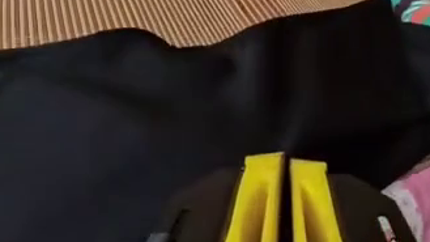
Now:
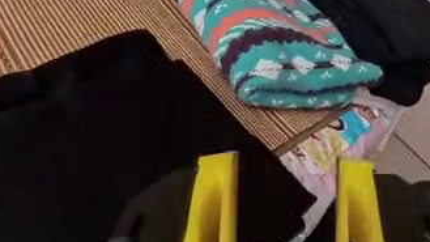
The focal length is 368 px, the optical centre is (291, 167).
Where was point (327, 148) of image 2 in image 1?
out of view
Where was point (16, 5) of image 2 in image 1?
out of view
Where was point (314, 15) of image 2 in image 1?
out of view
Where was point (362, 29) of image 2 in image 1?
out of view
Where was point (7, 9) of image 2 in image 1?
out of view
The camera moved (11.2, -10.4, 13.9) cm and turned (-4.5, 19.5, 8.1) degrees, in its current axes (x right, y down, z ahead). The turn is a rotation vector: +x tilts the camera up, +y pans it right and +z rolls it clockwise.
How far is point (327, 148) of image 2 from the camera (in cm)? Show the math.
Same point in image 1: out of view, so can't triangulate
Depth by eye ~ 58.5 cm
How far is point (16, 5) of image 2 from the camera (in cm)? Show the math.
Same point in image 1: out of view, so can't triangulate
Depth by eye ~ 35.5 cm
